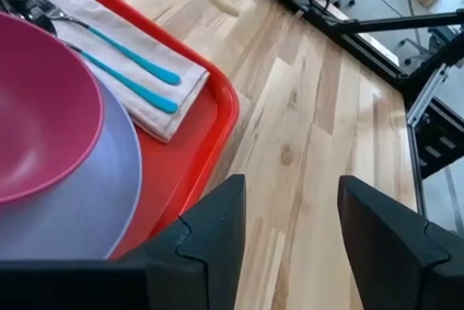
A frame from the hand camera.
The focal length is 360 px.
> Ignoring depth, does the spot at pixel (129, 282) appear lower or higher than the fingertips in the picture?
The spot at pixel (129, 282) is lower in the picture.
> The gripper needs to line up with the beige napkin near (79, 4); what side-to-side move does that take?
9 inches to the left or so.
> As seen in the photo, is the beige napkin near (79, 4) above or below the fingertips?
In the photo, the beige napkin near (79, 4) is above the fingertips.
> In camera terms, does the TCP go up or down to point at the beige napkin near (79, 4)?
Shift up.
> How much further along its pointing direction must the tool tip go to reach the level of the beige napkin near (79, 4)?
I'd say 13 inches.
